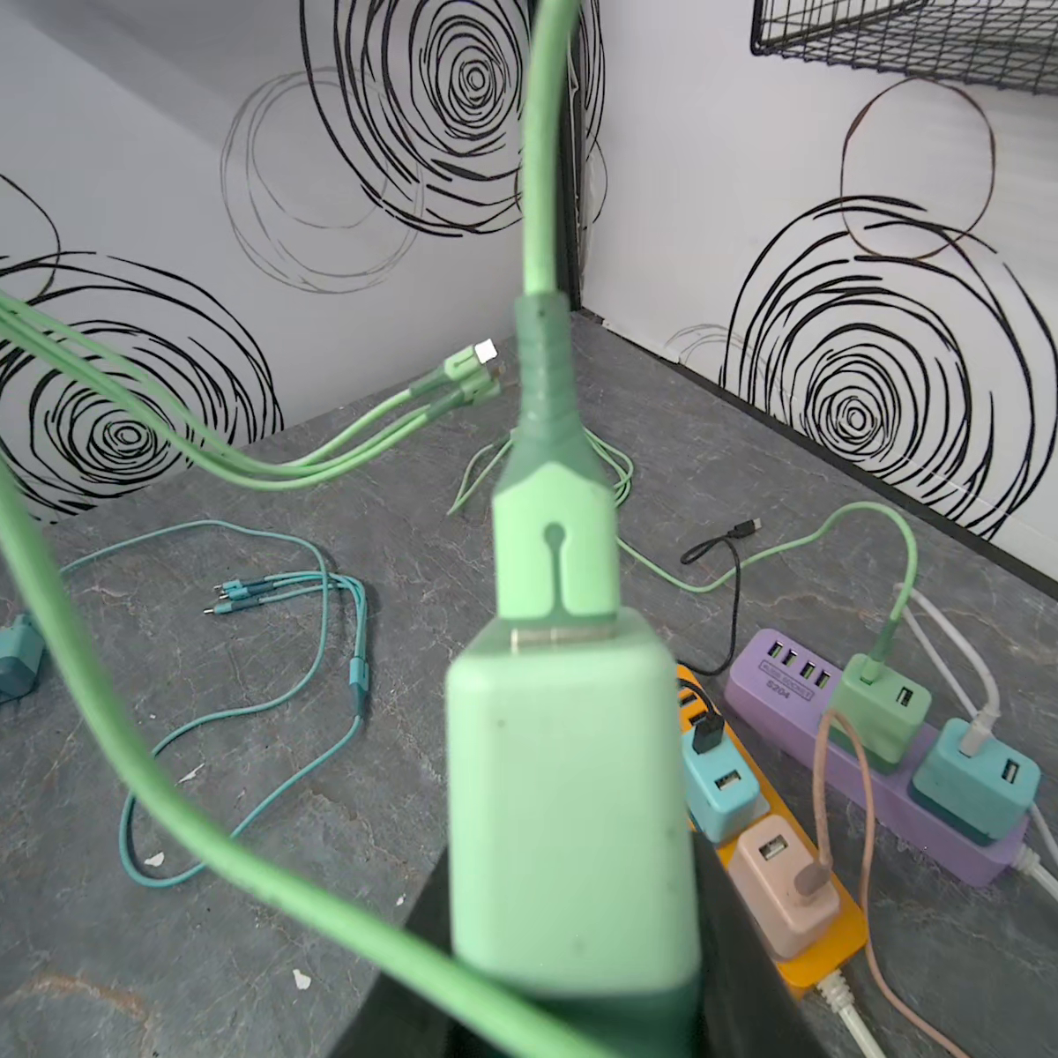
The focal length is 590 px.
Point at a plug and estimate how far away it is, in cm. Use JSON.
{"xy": [977, 791], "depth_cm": 27.4}
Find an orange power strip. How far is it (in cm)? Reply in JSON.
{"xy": [842, 942], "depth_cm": 26.8}
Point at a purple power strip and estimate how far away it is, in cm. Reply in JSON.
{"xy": [778, 699], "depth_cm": 35.2}
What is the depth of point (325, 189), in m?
0.61
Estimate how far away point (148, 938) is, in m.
0.31
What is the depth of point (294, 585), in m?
0.48
